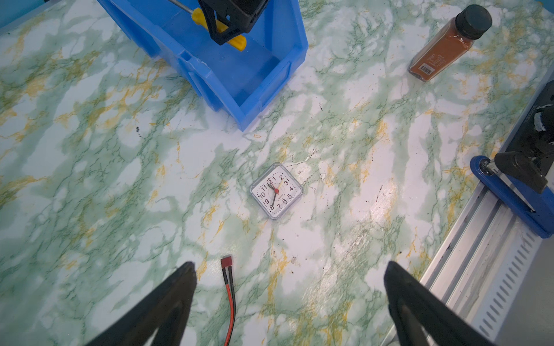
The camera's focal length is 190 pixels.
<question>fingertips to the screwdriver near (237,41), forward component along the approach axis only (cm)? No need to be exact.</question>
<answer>The forward offset of the screwdriver near (237,41) from the gripper's fingertips along the approach axis is 23 centimeters.</answer>
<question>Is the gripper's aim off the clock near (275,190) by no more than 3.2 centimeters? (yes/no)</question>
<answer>No</answer>
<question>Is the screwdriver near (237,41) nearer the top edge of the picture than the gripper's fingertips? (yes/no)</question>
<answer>Yes.</answer>
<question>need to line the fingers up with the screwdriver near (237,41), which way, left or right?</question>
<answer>The lateral correction needed for the screwdriver near (237,41) is to the left.</answer>
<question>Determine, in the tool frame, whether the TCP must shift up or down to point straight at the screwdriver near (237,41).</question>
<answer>To aim directly at the screwdriver near (237,41), the end effector must shift, in its own frame, up.</answer>
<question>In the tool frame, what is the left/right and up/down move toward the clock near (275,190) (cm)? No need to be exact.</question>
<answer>Aligning the claw with the clock near (275,190) in the gripper's own frame takes 1 centimeter to the left and 7 centimeters down.</answer>
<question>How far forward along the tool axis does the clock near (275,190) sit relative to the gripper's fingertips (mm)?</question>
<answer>The approach-axis offset between the TCP and the clock near (275,190) is 164 millimeters.</answer>
